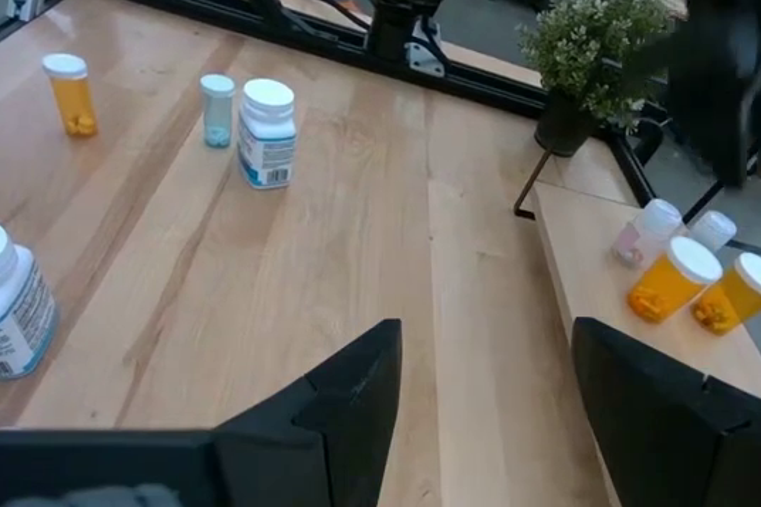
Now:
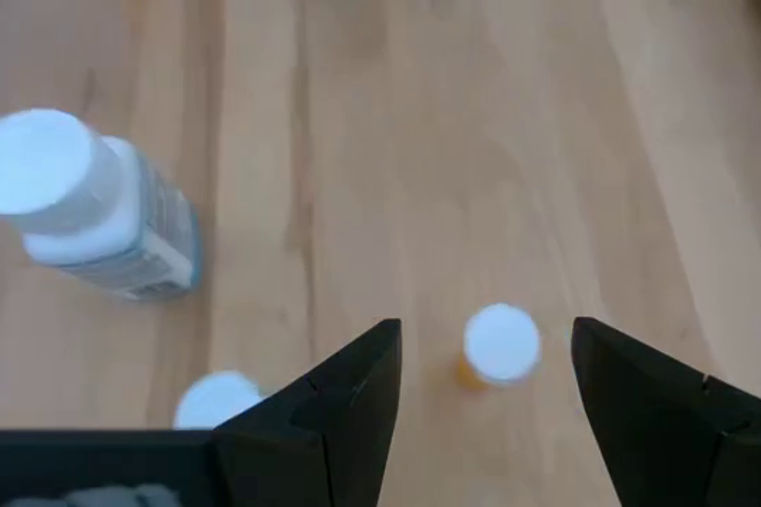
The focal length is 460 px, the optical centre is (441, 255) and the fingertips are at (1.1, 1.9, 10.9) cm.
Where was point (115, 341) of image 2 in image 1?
out of view
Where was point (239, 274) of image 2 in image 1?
[71, 374]
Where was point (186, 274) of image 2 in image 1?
[22, 361]
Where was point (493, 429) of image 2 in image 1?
out of view
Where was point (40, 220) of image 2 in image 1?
out of view
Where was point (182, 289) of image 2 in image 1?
[12, 374]
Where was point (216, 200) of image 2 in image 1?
[81, 313]
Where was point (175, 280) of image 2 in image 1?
[10, 363]
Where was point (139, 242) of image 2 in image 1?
out of view
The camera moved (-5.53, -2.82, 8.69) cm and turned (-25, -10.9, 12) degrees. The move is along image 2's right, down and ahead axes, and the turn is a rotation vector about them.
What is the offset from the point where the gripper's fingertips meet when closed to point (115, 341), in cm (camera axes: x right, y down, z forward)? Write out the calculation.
Match in image 1: out of view, so can't triangulate
Depth by eye ≈ 20.5 cm
Right of the camera ≈ -14.7 cm
Down from the camera ≈ 3.9 cm
Offset = (right, down, depth) − fingertips = (-14.7, 3.9, 20.5) − (1.1, 1.9, 10.9) = (-15.8, 2.0, 9.6) cm
Between the fingers? no
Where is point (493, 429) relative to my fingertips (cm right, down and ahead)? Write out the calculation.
Match in image 1: out of view, so can't triangulate
Depth by eye ≈ 20.3 cm
Right of the camera = (x − centre x) × depth / focal length = (493 − 441) × 20.3 / 460 = 2.3 cm
Down from the camera = (y − centre y) × depth / focal length = (429 − 255) × 20.3 / 460 = 7.7 cm
Offset = (right, down, depth) − fingertips = (2.3, 7.7, 20.3) − (1.1, 1.9, 10.9) = (1.2, 5.8, 9.4) cm
Between the fingers? no
